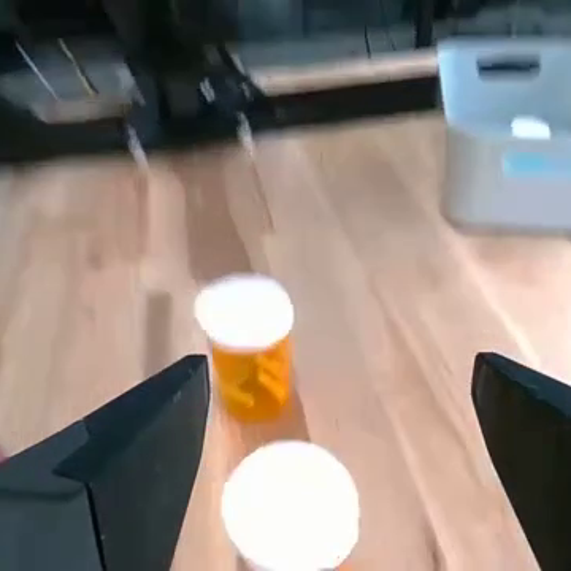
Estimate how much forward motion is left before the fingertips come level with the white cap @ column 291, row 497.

4.2 cm

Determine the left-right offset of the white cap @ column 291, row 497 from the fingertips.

Left by 1.4 cm

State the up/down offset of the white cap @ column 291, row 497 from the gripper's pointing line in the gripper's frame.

Down by 7.2 cm

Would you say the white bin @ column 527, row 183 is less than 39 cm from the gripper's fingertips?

Yes

